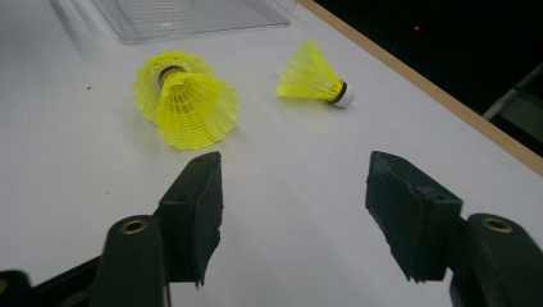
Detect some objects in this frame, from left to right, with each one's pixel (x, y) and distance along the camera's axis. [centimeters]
clear plastic tray: [133, 21], 32.8 cm
yellow shuttlecock: [149, 78], 21.9 cm
yellow shuttlecock: [194, 110], 24.3 cm
yellow shuttlecock: [306, 73], 27.3 cm

